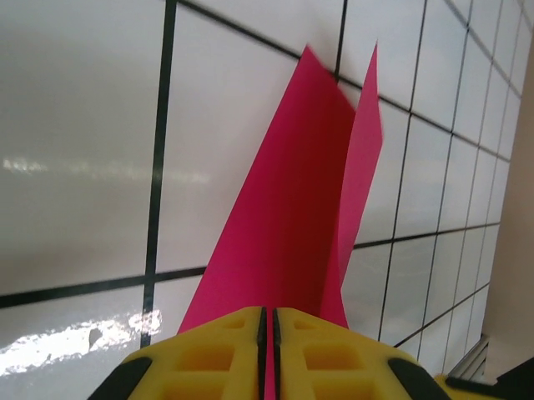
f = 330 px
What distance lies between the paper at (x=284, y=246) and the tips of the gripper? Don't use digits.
Seventy-eight millimetres
